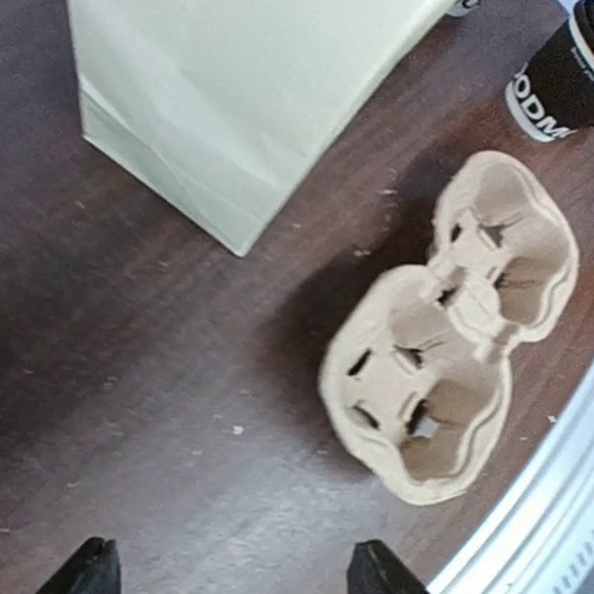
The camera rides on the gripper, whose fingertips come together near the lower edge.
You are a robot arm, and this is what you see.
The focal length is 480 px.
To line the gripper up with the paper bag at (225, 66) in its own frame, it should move 0.4 cm to the left and 10.0 cm up.
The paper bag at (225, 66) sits 13.5 cm from the camera.
